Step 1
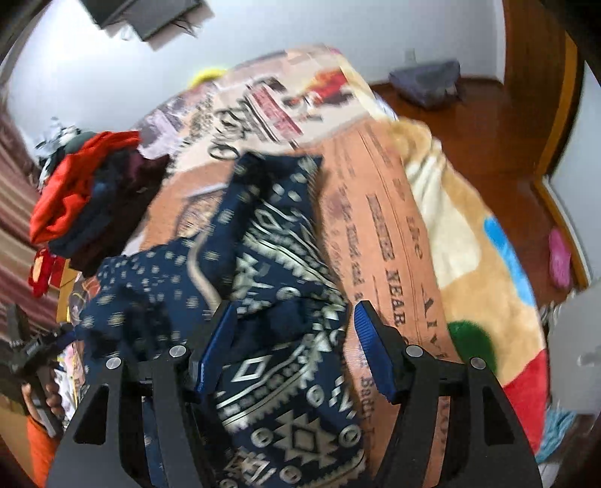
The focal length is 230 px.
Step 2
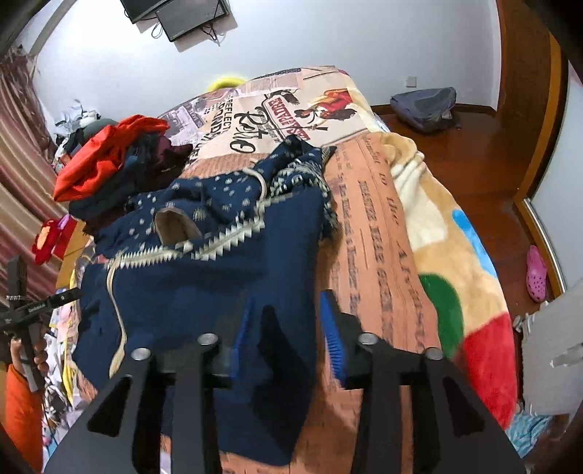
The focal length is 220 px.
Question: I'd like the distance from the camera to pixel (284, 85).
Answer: Estimated at 57 centimeters.

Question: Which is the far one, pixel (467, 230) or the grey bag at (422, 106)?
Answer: The grey bag at (422, 106), it's more distant.

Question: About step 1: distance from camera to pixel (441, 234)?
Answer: 17 centimeters, roughly.

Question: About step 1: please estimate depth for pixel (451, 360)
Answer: It's roughly 11 centimeters from the lens.

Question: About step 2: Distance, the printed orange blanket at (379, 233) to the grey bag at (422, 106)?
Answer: Best guess: 130 centimeters.

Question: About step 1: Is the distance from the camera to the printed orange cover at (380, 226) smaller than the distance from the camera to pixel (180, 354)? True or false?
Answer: false

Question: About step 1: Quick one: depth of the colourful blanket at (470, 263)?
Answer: About 15 centimeters.

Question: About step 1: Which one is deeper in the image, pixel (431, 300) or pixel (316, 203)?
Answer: My answer is pixel (316, 203).

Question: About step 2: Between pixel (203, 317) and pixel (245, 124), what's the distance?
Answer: ~53 centimeters

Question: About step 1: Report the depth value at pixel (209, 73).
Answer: It's roughly 101 centimeters from the lens.

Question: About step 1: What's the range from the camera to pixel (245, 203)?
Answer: The camera is 19 centimeters from pixel (245, 203).

